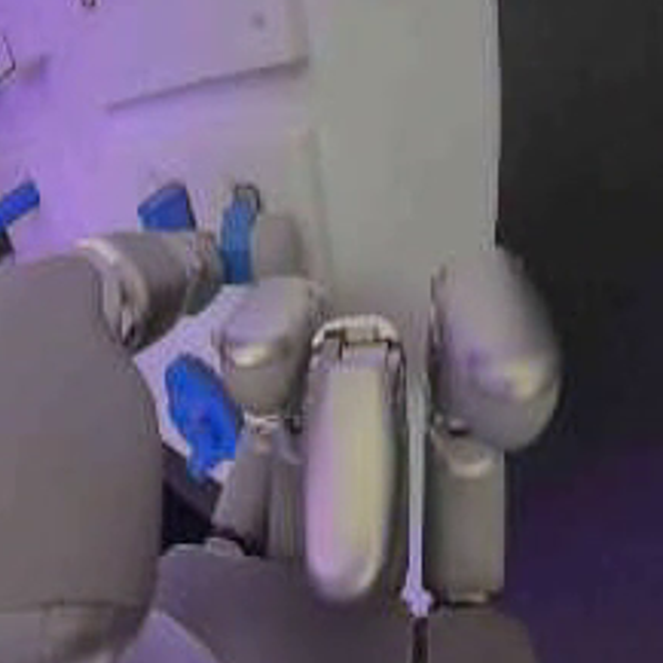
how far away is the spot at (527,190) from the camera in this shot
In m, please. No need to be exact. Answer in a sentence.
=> From the lens, the spot at (527,190) is about 0.10 metres away.
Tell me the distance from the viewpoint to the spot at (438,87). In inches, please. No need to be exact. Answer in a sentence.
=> From the lens, the spot at (438,87) is about 4 inches away.
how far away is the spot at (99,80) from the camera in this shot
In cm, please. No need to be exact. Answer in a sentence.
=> The camera is separated from the spot at (99,80) by 14 centimetres.
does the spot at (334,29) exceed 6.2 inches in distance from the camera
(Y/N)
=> N
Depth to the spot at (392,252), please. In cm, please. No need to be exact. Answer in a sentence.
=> Measured from the camera, the spot at (392,252) is 13 centimetres away.
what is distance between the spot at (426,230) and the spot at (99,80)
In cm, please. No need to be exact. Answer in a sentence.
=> The direct distance between the spot at (426,230) and the spot at (99,80) works out to 14 centimetres.
